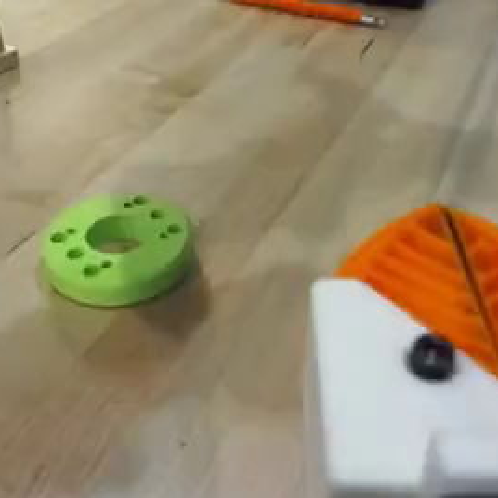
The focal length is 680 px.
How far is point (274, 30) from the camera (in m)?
0.718
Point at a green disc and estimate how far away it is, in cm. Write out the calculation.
Location: (116, 259)
Edge pixels: (43, 250), (192, 250)
Span in the image = 192 − 43 = 149 px
Actual span ≈ 8.6 cm
Distance = focal length × actual span / span in the image = 680 × 8.6 / 149 = 39.2 cm
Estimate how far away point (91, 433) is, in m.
0.319
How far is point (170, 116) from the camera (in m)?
0.564
